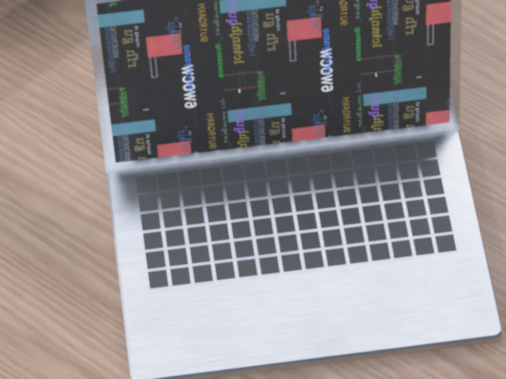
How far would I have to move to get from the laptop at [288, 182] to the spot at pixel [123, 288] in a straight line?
0.17 m

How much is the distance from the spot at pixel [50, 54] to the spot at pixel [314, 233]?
0.31 m

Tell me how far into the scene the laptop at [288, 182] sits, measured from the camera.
1.93 m

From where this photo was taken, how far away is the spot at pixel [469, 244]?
1.90 m

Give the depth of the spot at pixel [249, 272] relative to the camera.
1.88 m

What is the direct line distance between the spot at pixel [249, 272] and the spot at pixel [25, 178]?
0.22 m

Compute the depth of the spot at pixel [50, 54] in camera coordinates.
2.02 m

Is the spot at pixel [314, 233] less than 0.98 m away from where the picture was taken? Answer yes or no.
No

